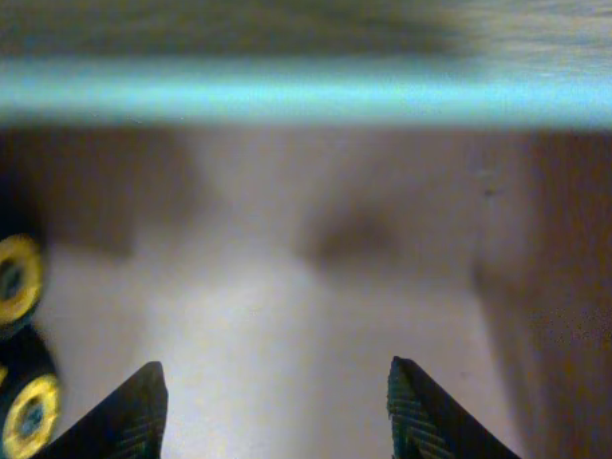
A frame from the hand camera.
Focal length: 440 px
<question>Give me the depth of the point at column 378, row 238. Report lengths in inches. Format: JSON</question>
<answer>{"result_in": 4.8}</answer>
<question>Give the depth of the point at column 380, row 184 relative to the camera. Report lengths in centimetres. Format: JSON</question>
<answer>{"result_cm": 11.7}</answer>
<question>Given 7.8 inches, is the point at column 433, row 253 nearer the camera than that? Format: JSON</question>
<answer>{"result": true}</answer>
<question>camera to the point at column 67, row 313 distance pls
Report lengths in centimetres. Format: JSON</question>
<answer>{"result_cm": 13.1}</answer>
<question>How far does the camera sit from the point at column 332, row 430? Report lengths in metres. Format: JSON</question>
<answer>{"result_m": 0.137}</answer>
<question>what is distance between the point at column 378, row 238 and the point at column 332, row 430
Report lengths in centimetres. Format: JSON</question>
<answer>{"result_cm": 6.3}</answer>
